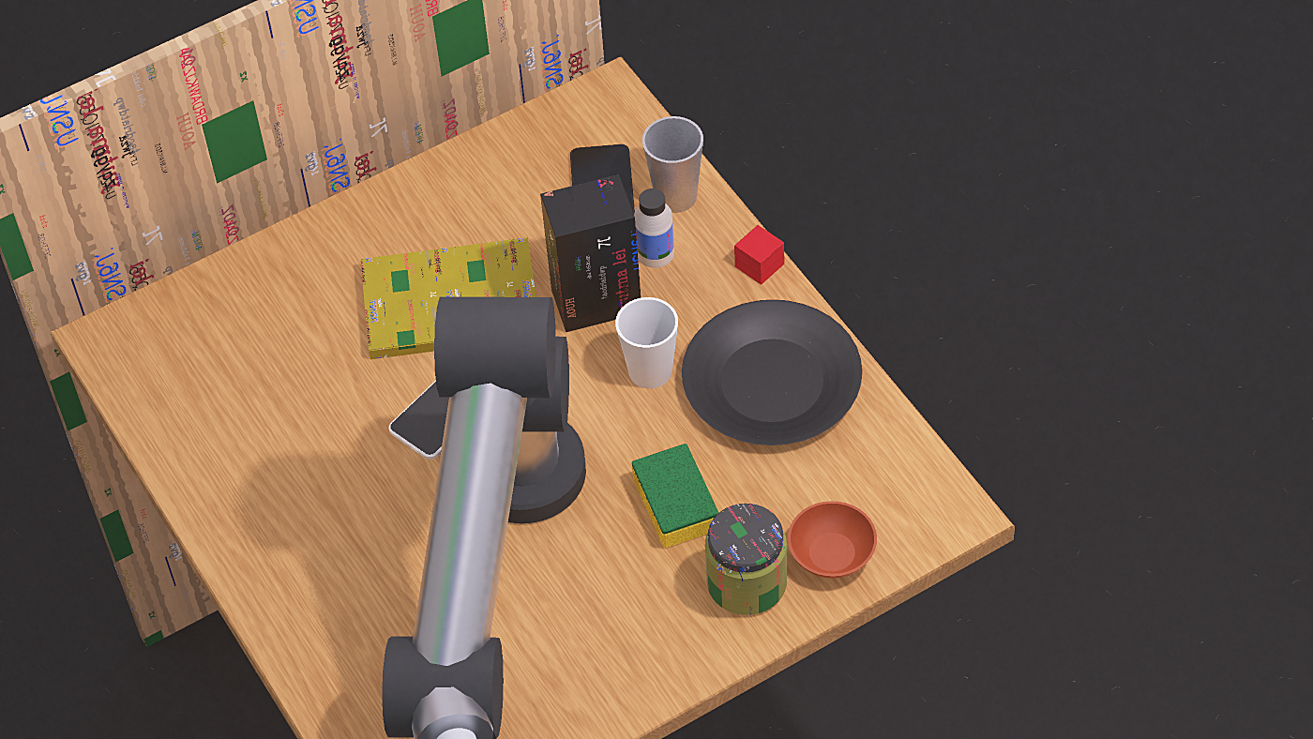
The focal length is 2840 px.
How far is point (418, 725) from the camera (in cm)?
281.3
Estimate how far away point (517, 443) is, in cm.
282.7
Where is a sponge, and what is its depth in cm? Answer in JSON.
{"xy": [674, 494], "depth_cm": 306.0}
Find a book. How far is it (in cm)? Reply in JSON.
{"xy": [430, 277], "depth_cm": 327.2}
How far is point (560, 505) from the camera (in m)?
3.078
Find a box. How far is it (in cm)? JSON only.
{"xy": [591, 251], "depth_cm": 313.5}
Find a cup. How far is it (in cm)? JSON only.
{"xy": [674, 159], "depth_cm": 333.5}
